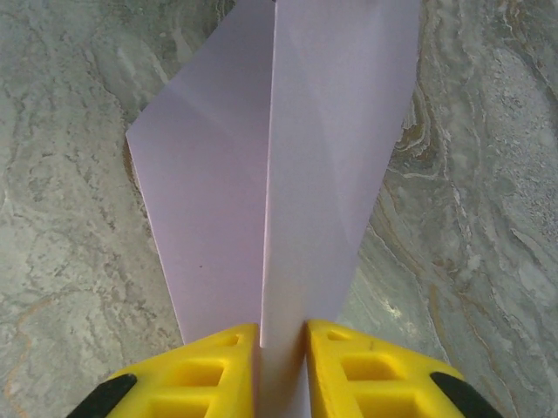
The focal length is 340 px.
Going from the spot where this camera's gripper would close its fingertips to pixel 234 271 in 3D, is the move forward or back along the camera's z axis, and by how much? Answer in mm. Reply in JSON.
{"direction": "forward", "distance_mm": 25}

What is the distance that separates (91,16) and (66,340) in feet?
0.398

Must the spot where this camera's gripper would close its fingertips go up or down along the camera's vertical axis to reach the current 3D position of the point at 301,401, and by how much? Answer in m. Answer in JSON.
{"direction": "down", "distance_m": 0.017}

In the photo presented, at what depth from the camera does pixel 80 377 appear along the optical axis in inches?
3.80

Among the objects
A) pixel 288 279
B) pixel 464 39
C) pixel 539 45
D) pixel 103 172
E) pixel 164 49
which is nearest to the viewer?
pixel 288 279

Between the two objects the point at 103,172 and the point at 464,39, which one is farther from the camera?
the point at 464,39

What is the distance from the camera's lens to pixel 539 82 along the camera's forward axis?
21.6 cm

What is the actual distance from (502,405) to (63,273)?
16.9cm

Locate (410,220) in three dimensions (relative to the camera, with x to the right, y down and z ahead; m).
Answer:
(0.057, 0.005, 0.150)

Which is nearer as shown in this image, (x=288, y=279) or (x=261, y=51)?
(x=288, y=279)

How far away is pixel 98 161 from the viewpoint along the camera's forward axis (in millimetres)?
117

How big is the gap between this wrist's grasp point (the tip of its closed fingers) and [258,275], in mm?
31

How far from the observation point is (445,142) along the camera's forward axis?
0.565 ft

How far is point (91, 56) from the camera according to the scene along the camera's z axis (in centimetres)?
12.9

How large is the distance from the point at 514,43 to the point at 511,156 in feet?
0.302

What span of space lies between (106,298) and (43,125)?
0.208 feet

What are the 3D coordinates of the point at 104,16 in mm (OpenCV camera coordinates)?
(-71, -78, 136)

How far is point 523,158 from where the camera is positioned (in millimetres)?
187

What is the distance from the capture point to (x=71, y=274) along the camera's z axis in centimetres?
10.4

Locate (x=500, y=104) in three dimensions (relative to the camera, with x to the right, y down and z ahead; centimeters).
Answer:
(12.8, -6.1, 19.6)

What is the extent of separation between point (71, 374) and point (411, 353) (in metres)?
0.092

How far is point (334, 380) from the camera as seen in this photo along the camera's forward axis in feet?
0.203

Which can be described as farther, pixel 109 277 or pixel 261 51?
pixel 261 51

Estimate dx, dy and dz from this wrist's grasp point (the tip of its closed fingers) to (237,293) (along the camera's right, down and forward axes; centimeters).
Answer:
(-1.6, -0.7, 2.3)

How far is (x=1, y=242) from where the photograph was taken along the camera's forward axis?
0.101 meters

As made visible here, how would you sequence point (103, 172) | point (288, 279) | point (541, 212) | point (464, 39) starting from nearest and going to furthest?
point (288, 279) → point (103, 172) → point (541, 212) → point (464, 39)
